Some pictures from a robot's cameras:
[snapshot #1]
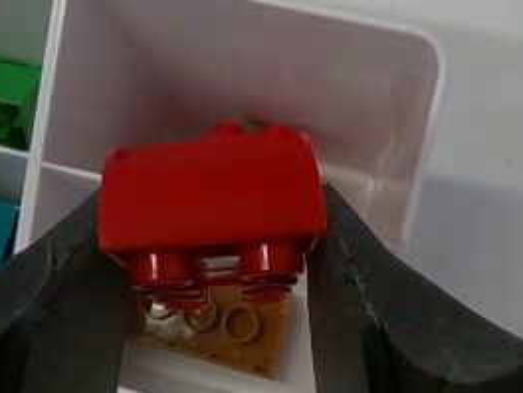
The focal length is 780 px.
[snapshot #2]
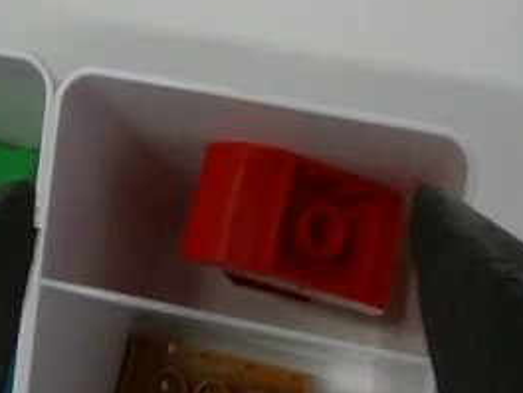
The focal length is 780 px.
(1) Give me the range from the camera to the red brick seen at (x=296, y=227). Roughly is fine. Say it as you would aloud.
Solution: Twenty-one centimetres
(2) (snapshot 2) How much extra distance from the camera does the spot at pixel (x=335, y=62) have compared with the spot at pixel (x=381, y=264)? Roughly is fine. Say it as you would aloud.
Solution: Ten centimetres
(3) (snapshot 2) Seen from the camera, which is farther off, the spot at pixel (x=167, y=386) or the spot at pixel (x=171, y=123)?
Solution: The spot at pixel (x=167, y=386)
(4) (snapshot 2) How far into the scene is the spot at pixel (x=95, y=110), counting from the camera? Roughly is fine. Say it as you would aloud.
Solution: Nineteen centimetres
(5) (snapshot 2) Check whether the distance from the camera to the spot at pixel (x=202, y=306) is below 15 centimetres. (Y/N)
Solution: N
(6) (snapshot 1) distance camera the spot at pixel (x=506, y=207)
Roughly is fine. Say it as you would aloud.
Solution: Thirty centimetres
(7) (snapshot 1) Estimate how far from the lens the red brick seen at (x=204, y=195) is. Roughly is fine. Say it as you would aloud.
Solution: Eleven centimetres
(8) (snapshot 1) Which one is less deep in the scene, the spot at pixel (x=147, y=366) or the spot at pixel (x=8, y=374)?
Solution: The spot at pixel (x=8, y=374)
